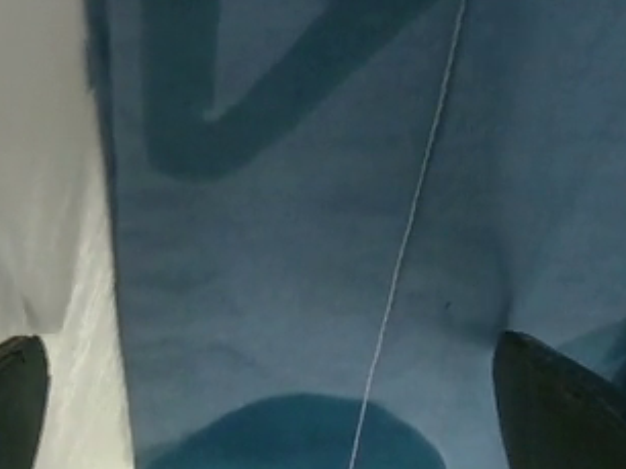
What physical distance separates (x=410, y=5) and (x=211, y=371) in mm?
80

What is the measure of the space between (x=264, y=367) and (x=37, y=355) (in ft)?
0.138

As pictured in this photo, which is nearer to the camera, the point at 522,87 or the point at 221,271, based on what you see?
the point at 522,87

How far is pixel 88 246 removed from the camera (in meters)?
0.130

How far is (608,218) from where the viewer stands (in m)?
0.131

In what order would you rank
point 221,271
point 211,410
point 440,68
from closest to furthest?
point 440,68, point 221,271, point 211,410

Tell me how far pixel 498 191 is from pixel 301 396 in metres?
0.059

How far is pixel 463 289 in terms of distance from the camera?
140 mm

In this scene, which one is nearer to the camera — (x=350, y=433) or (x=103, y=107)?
(x=103, y=107)

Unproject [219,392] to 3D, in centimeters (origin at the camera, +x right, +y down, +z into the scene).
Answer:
(-1.8, 3.1, 15.6)

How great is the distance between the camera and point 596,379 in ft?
0.390

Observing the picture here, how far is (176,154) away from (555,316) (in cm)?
7.4

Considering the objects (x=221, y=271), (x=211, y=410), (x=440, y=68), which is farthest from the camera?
(x=211, y=410)

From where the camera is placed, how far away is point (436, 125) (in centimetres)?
11.7

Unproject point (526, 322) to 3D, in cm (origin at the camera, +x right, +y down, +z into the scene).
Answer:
(3.8, 1.6, 14.7)

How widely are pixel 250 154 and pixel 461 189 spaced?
0.033 meters

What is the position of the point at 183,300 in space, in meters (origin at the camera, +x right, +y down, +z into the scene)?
(-0.023, 0.011, 0.138)

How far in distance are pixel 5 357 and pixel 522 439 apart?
8.6cm

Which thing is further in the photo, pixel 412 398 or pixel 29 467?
pixel 412 398

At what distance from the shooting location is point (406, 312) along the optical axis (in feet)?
0.470

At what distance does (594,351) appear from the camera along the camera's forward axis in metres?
0.153

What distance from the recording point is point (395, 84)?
0.112 m

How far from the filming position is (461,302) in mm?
142
